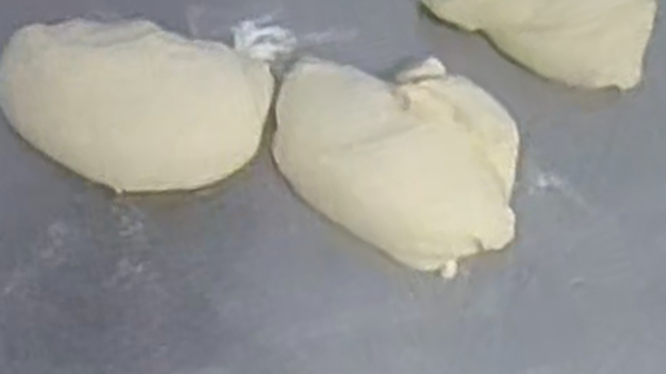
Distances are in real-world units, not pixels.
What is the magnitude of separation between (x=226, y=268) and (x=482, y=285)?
126 millimetres

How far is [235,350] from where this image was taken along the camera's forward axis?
0.54m

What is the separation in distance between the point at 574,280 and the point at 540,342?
36 mm

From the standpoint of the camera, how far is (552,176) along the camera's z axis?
1.909 feet

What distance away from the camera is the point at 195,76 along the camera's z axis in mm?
542

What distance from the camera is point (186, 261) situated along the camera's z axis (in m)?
0.55

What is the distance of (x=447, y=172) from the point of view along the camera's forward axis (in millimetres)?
547

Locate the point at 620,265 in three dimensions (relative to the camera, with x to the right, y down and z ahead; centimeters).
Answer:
(14.0, 3.9, 57.3)

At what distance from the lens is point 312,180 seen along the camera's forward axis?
1.773 ft

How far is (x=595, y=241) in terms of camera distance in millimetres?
576

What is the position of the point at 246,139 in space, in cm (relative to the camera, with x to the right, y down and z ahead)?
(-4.3, -2.3, 55.1)

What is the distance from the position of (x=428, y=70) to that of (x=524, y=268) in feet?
0.36

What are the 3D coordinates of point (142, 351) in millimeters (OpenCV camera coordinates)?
(-92, 80, 531)

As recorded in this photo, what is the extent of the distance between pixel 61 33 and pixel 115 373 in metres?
0.17

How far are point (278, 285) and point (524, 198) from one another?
132mm

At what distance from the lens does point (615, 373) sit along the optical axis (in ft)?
1.83

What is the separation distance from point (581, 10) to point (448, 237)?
0.14 metres

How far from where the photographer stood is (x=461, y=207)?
0.55m
